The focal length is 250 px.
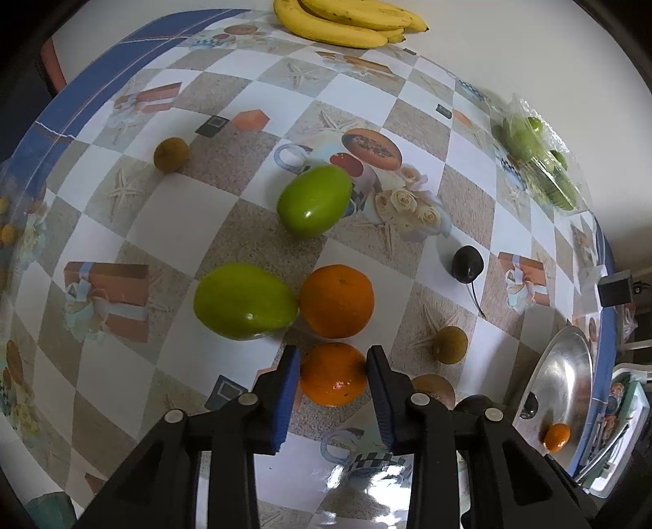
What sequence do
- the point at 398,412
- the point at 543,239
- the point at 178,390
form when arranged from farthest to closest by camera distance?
the point at 543,239
the point at 178,390
the point at 398,412

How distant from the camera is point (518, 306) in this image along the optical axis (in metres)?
0.192

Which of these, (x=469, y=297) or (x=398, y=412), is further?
(x=469, y=297)

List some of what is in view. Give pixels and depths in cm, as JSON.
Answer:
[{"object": "small orange", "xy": [333, 375], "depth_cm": 11.6}, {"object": "small brown fruit", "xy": [171, 154], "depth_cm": 12.9}]

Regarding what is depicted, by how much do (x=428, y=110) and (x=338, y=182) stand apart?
0.187 m

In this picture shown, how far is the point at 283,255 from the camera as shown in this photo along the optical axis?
0.155 m

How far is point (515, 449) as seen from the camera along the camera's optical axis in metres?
0.046

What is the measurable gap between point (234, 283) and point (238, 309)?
12mm

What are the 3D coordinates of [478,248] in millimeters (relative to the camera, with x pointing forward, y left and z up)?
(190, -129, 33)

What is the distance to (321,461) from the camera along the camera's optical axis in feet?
0.438

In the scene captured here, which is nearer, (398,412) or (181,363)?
(398,412)

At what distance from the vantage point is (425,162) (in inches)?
7.60

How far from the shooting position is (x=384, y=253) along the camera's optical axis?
17.0 cm

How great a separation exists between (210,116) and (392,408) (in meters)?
0.239

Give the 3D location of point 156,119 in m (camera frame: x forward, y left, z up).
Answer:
(0.149, 0.160, 0.155)

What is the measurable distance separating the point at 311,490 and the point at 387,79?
39.7 centimetres

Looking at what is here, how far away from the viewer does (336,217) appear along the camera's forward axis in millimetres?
142

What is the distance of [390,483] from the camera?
0.139 m
